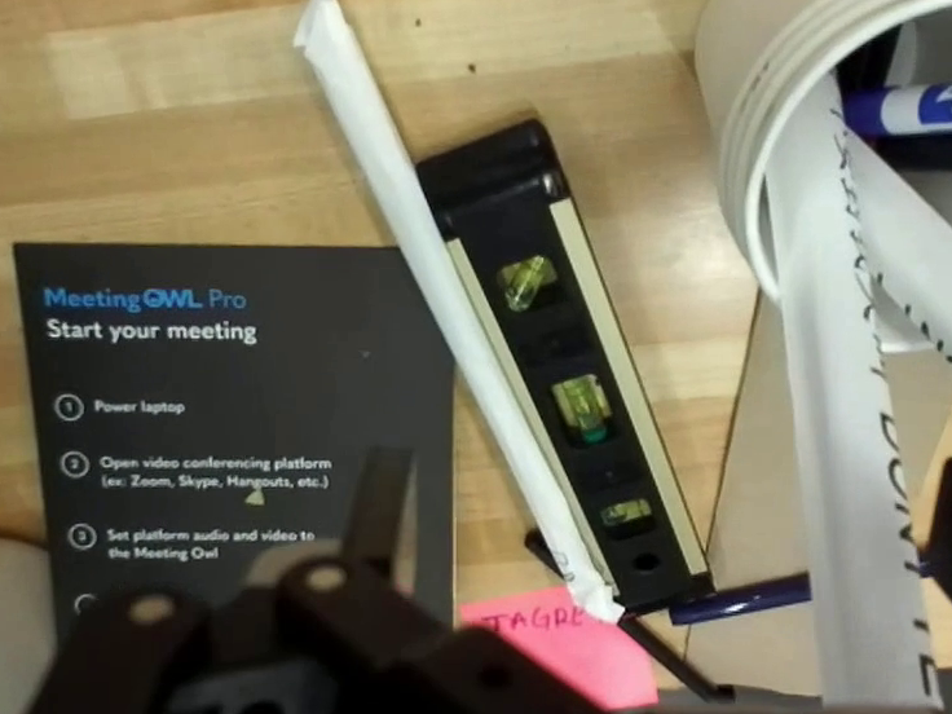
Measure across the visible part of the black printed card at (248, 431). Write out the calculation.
True span ≈ 14.5 cm
Edge pixels: (36, 439), (453, 424)
Span in the image = √((453 − 36)² + (439 − 424)²) = 417 px
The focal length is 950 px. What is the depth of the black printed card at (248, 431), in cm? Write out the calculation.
Distance = focal length × true span / span in the image = 950 × 14.5 / 417 = 33.0 cm
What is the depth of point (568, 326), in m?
0.315
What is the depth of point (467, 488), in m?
0.373
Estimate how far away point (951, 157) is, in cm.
20.6
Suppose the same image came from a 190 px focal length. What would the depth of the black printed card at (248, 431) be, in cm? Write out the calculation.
Distance = focal length × true span / span in the image = 190 × 14.5 / 417 = 6.6 cm
